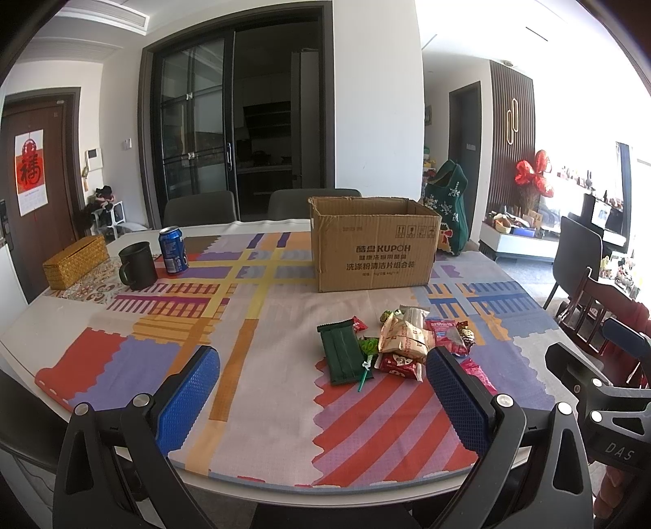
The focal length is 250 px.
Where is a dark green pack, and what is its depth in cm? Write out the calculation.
Location: (342, 352)
Opposite edges: (325, 357), (360, 348)
Apparent size = sqrt((360 - 325)^2 + (357 - 348)^2) = 36 px
True size: about 4.7 cm
Depth = focal length * true size / apparent size = 250 * 4.7 / 36 = 32.6 cm
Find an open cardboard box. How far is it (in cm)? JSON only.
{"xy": [374, 248], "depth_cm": 42.9}
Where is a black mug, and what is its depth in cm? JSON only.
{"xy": [137, 265], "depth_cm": 45.9}
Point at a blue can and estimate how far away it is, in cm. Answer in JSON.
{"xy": [173, 249], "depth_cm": 51.2}
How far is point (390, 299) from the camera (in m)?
0.443
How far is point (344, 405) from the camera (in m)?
0.254
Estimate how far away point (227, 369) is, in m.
0.299
